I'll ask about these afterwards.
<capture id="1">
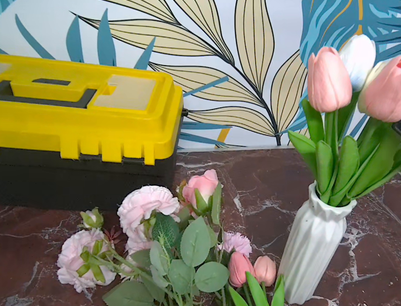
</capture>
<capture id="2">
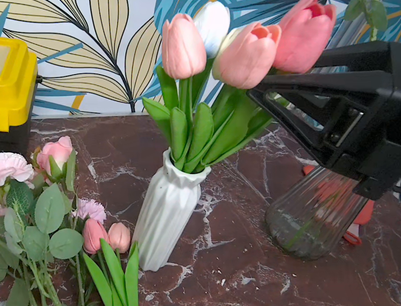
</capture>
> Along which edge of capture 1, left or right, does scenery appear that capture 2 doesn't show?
left
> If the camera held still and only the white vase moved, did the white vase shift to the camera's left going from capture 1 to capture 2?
yes
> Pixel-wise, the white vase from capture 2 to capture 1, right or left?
right
